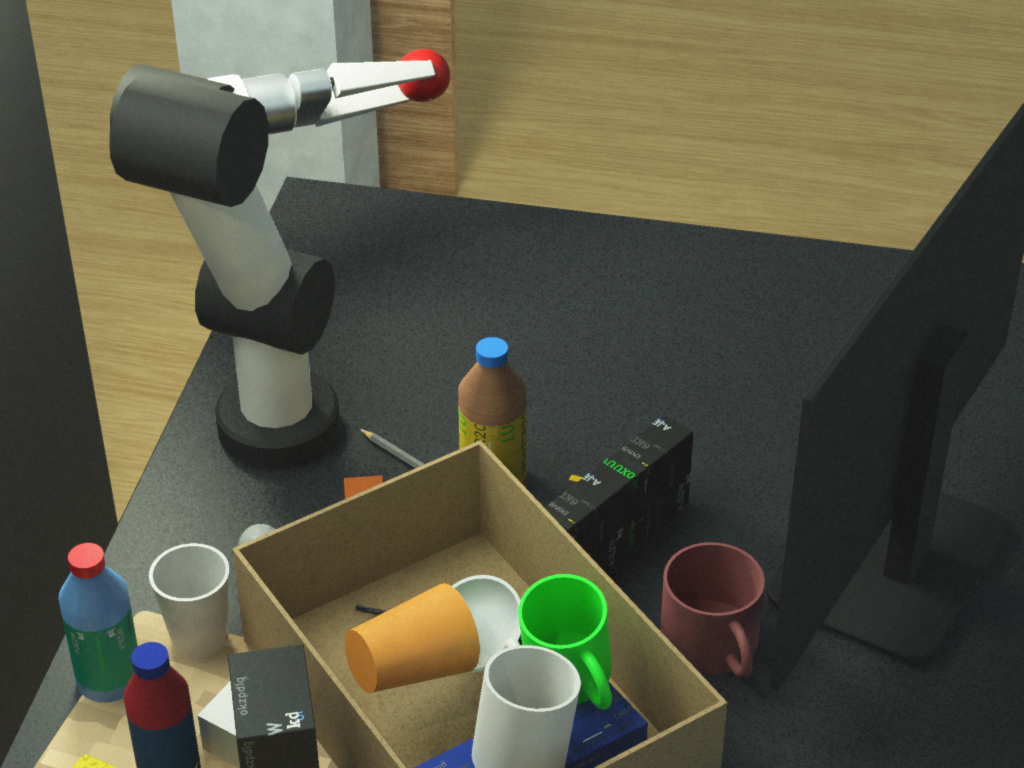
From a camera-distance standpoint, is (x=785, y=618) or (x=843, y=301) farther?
(x=843, y=301)

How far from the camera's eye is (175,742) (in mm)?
1773

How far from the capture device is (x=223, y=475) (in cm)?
212.4

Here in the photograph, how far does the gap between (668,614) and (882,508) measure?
21.5cm

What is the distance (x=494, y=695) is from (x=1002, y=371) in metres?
0.82

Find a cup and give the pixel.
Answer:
(192, 597)

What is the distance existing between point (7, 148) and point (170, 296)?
1.12 m

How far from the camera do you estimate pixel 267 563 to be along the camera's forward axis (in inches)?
75.02

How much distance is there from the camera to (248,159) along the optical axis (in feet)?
6.00

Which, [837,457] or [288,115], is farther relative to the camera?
[288,115]

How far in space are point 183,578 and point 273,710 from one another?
30.3 cm

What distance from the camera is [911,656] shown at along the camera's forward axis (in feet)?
6.33

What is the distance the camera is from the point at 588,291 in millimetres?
2345

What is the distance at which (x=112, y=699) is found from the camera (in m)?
1.90

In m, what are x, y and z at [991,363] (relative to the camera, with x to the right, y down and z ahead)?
(0.479, -0.020, 2.116)

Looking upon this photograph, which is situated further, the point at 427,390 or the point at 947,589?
the point at 427,390

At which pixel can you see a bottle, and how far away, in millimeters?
(97,625), 1832 millimeters

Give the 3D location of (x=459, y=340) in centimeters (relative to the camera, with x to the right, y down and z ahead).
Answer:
(-5.7, -4.7, 228.2)

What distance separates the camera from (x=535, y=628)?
1.82 meters
